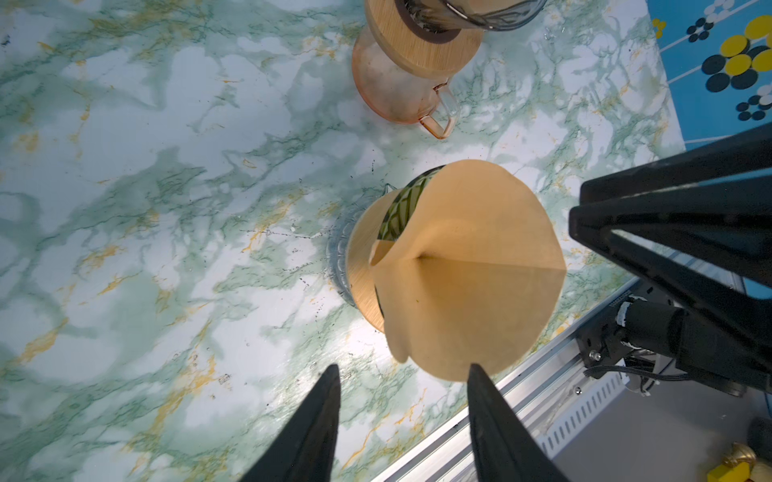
the coffee filter at 471,271 forward offset from the fingertips along the gripper's pointing direction: 78 millimetres
L/R of the coffee filter at 471,271 w.r.t. gripper: Right
